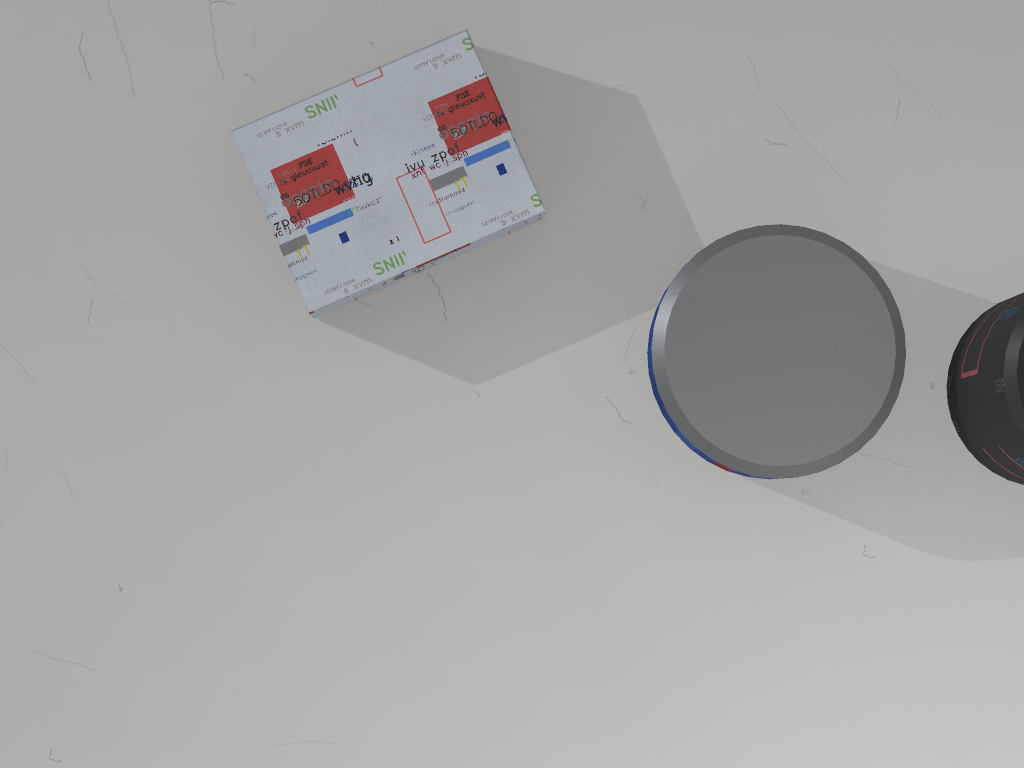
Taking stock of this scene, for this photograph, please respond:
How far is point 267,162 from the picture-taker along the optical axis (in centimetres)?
87.4

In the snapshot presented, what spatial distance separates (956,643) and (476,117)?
0.801 ft

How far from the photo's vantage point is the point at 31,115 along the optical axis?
2.968 ft

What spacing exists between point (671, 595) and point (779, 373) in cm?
8.9

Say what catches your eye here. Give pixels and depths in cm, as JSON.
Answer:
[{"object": "box", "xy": [389, 174], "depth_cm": 87.4}]

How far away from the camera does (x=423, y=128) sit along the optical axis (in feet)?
2.870

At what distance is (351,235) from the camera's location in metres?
0.873

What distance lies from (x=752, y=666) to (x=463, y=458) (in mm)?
122

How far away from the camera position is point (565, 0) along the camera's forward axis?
0.906 m

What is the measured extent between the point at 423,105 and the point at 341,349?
0.090m

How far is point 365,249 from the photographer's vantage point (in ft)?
2.864

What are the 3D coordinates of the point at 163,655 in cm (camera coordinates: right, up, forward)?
(-12.0, -9.3, 89.6)

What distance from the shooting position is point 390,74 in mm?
876

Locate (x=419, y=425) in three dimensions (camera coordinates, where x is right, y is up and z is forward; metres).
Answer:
(-0.032, -0.014, 0.900)

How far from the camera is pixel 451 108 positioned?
2.871 feet
